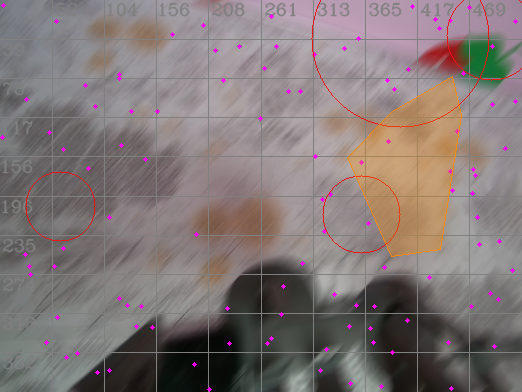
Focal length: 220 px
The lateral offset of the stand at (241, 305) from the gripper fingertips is 23 mm to the left.
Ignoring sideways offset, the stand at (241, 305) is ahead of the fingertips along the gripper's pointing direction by 67 mm.
